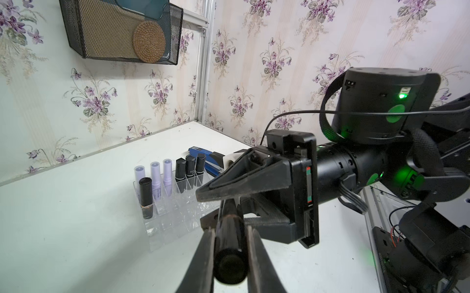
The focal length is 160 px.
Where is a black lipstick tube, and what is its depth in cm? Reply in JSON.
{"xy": [180, 171], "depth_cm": 34.1}
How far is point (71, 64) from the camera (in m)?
0.404
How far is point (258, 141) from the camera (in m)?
0.766
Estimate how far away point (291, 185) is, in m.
0.136
